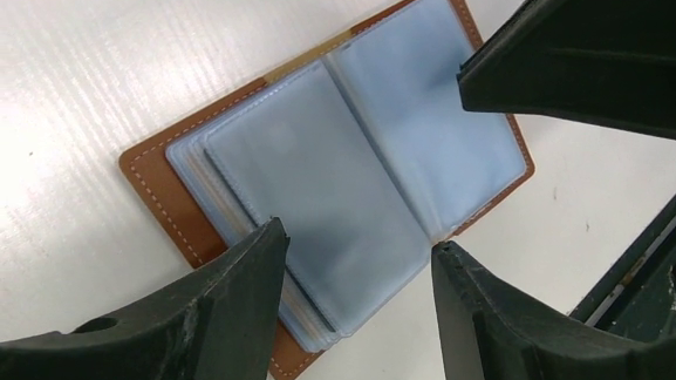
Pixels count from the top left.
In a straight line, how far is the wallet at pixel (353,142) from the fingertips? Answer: About 1.9 inches.
